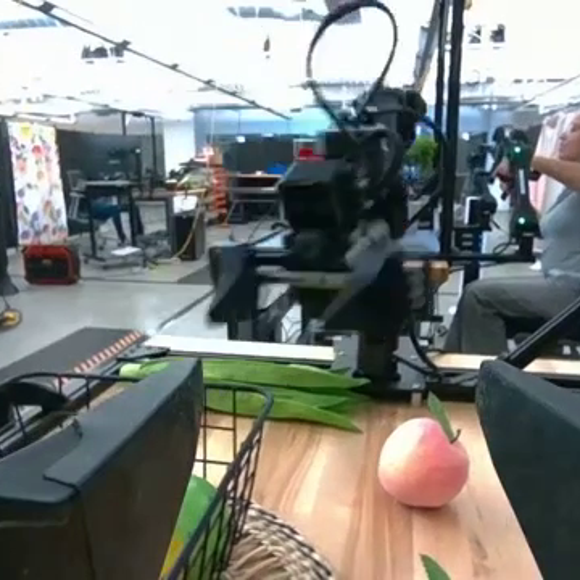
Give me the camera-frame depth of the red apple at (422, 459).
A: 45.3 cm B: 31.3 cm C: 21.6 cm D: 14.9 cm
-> A
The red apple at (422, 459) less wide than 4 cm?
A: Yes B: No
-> B
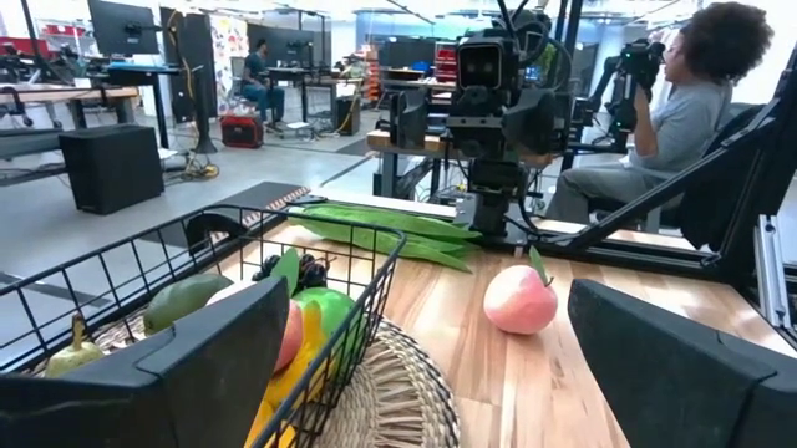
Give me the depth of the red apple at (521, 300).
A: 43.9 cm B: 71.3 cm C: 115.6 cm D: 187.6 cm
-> A
